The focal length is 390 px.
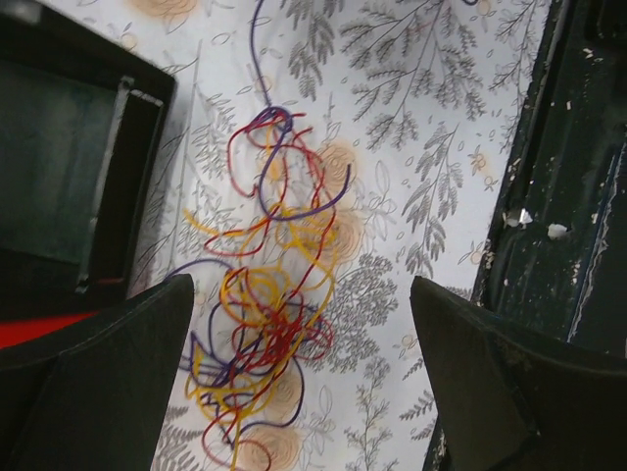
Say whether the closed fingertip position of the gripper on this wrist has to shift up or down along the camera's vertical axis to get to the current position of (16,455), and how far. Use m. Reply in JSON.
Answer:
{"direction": "down", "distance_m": 0.018}

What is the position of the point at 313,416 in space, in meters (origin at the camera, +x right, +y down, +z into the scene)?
(0.005, 0.118, 0.255)

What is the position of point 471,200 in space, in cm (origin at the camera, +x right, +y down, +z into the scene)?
(11.0, -2.5, 25.4)

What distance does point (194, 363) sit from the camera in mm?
237

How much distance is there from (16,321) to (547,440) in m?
0.182

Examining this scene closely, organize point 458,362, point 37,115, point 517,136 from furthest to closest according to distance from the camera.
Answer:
point 517,136 > point 37,115 > point 458,362

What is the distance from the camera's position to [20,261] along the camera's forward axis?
0.640 feet

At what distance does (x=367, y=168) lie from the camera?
24.0 cm

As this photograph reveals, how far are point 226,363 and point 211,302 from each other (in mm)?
41

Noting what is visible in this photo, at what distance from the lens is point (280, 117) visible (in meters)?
0.227

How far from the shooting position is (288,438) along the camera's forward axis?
0.254 metres

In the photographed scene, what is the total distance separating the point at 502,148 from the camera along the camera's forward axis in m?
0.254

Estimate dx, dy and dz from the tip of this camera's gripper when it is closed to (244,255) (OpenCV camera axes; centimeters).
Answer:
(-3.6, -0.8, 8.4)

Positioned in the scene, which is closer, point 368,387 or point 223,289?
point 223,289

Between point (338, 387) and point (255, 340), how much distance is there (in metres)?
0.066

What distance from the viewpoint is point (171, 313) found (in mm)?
126

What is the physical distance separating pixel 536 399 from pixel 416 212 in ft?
0.616

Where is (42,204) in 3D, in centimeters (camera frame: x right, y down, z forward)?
(-14.4, -1.9, 20.8)

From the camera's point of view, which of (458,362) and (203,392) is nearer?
(458,362)

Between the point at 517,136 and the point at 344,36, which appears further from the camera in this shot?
the point at 517,136

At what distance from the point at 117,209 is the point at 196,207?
51 millimetres

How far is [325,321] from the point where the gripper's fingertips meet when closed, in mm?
106

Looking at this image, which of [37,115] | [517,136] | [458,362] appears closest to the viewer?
[458,362]

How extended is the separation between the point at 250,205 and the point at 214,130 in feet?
0.156

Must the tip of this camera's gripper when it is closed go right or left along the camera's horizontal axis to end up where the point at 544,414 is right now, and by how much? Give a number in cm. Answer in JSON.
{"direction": "right", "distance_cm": 4.4}

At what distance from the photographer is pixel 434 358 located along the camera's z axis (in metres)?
0.123

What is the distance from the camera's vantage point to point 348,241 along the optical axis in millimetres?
244
